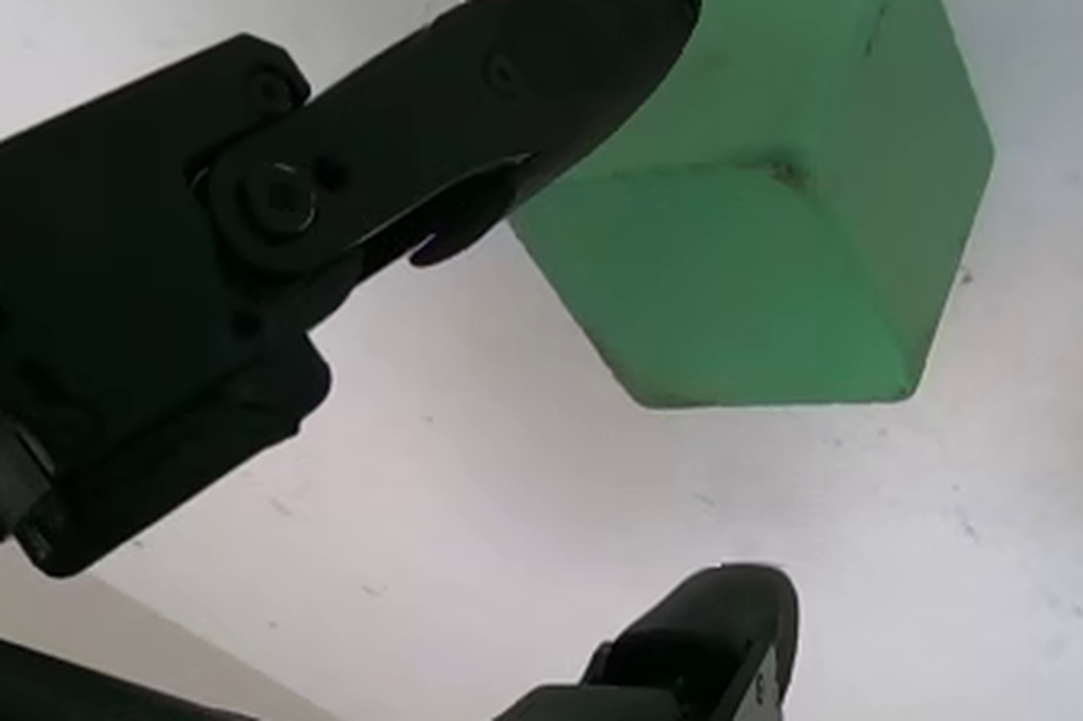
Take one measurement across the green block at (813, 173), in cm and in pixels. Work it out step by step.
Real span ≈ 7.1 cm
Edges: (543, 267), (982, 115)
Span in pixels = √((982 - 543)² + (267 - 115)²) = 465 px
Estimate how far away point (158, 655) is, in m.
0.672
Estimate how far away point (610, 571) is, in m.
0.387
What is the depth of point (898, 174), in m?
0.170
